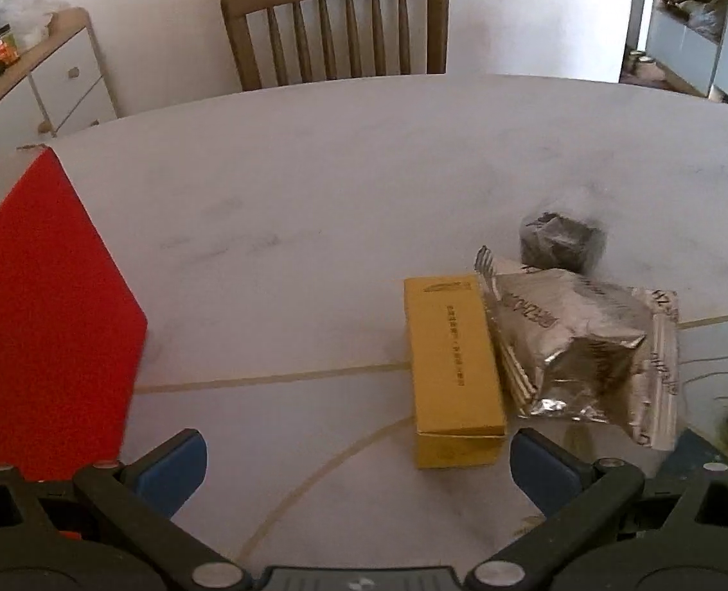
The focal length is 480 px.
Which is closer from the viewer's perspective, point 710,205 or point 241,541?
point 241,541

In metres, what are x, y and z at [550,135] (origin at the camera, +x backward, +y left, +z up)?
(-0.318, -0.135, 0.117)

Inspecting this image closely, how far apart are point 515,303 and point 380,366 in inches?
2.47

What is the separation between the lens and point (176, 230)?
27.3 centimetres

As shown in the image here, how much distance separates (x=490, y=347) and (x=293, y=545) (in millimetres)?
99

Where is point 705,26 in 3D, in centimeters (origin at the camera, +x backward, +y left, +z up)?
(-167.9, -172.1, 138.5)

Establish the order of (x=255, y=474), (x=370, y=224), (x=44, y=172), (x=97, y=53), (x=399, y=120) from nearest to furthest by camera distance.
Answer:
(x=44, y=172) < (x=255, y=474) < (x=370, y=224) < (x=399, y=120) < (x=97, y=53)

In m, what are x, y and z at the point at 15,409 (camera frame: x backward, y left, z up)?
(-0.117, 0.108, -0.034)

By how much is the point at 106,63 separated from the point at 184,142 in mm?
810

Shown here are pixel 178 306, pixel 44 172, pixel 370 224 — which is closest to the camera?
pixel 44 172

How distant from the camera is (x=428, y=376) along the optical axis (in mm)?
160

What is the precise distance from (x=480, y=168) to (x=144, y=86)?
3.157 ft

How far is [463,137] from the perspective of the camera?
0.319m

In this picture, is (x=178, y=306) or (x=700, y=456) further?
(x=178, y=306)

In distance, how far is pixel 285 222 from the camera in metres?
0.268

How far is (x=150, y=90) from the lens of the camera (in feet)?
3.151

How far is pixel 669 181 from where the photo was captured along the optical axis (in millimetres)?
281

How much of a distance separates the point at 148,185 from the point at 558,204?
0.272 metres

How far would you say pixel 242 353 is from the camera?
0.210 meters

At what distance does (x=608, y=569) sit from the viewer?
54mm

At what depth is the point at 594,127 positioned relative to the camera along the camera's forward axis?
1.074 feet

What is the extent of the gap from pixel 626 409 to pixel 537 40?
1111 millimetres
